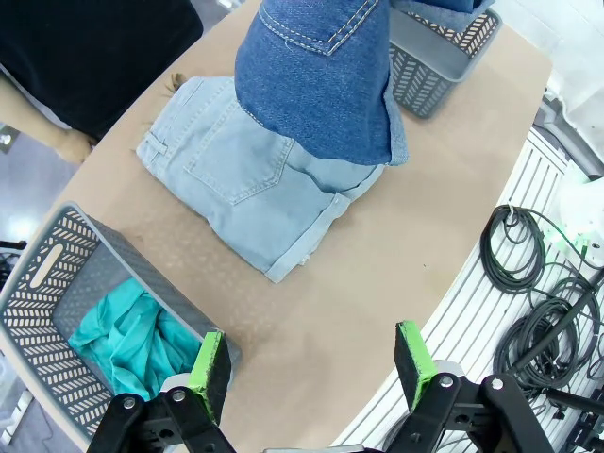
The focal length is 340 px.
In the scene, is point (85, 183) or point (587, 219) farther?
point (587, 219)

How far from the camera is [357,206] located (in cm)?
48.6

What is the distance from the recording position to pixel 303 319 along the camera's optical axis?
45.4 cm

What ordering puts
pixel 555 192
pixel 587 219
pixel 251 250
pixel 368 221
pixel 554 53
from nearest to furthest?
pixel 251 250
pixel 368 221
pixel 587 219
pixel 555 192
pixel 554 53

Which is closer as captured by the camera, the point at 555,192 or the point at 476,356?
the point at 476,356

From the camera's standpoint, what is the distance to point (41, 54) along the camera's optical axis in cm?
39.1

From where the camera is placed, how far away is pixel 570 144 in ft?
4.824

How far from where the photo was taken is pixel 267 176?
414mm

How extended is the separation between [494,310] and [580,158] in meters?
1.600

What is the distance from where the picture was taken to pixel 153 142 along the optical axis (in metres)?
0.462

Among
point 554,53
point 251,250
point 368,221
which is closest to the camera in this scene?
point 251,250

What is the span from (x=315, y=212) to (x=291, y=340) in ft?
0.577

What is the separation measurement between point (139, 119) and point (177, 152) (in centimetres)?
15.0

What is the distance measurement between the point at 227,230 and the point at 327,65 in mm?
273

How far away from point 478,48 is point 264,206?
1.606ft

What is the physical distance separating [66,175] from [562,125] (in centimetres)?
269.2

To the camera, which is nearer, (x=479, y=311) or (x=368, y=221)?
(x=368, y=221)

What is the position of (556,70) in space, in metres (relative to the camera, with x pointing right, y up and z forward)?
(1.347, 0.832, 1.291)

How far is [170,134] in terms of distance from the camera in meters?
0.455

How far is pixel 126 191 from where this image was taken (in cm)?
49.0

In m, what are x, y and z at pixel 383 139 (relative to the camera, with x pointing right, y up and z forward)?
(0.067, 0.072, 0.265)

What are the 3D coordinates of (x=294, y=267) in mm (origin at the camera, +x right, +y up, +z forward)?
(-8, -54, 468)

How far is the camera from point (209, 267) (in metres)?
0.467
